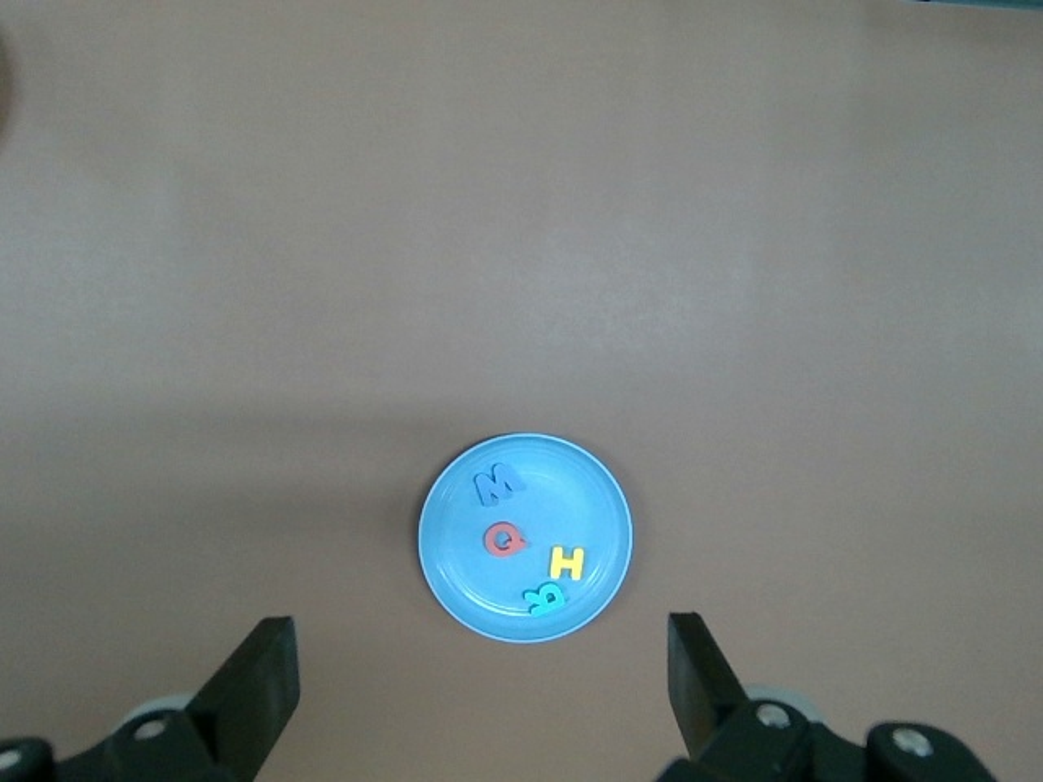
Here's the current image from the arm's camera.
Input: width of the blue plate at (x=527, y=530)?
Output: 0.196 m
